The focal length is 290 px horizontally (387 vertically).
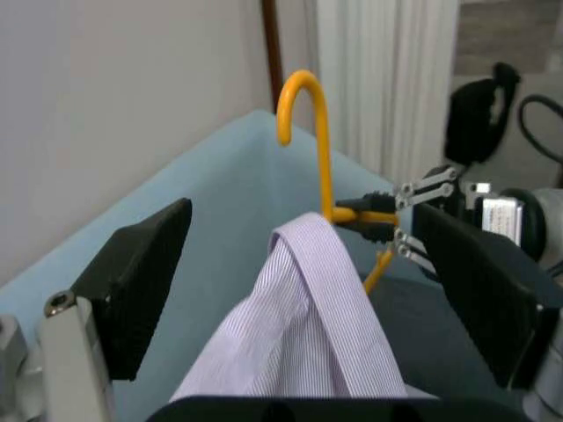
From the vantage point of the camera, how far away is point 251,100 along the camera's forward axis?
0.925 m

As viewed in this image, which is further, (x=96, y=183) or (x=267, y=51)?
(x=267, y=51)

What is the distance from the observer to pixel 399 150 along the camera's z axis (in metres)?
1.179

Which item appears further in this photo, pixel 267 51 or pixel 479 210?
pixel 267 51

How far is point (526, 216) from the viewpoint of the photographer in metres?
0.248

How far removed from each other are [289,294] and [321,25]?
111.1 centimetres

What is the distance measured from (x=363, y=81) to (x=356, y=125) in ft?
0.455

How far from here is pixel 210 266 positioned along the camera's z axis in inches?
25.12

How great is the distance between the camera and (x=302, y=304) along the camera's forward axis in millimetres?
208

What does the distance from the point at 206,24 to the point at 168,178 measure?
341 mm

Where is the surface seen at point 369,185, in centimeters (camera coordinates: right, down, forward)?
(22.8, -5.3, 71.4)

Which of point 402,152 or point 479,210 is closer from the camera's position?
point 479,210

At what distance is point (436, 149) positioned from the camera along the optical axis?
1123 millimetres

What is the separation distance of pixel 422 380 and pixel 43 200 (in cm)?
75.1

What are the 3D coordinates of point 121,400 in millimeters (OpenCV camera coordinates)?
(-272, 244, 490)

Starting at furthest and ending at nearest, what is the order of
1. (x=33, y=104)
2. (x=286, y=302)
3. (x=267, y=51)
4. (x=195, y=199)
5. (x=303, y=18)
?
(x=303, y=18), (x=267, y=51), (x=195, y=199), (x=33, y=104), (x=286, y=302)

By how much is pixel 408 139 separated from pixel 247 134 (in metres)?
0.727

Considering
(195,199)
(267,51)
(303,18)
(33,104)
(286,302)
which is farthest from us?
(303,18)

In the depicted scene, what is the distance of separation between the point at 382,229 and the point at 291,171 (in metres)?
0.515

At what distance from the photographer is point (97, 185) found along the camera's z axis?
1.828 ft

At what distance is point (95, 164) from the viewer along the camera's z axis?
0.550 meters

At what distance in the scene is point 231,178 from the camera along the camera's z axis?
0.681m

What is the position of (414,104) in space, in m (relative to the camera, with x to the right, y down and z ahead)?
(0.523, -0.314, 1.090)
